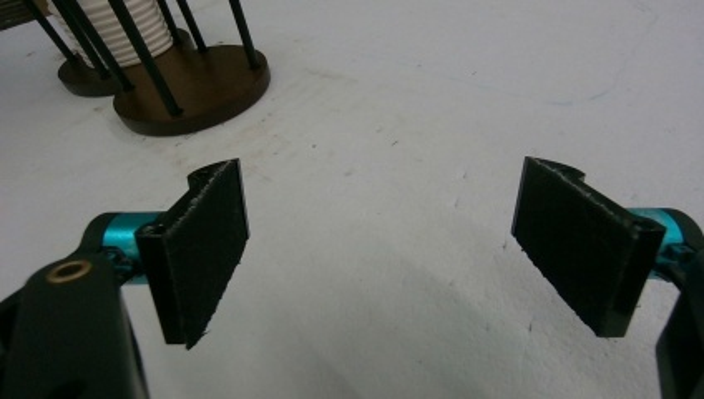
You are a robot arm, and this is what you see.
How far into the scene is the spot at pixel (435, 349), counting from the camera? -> Around 12 cm.
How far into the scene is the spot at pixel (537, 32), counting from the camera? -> Around 27 cm.
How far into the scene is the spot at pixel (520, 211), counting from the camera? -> Around 10 cm.
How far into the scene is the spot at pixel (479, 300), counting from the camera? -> Around 13 cm.
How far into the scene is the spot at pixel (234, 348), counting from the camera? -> Around 13 cm.
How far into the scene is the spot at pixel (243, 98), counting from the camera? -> Around 23 cm.
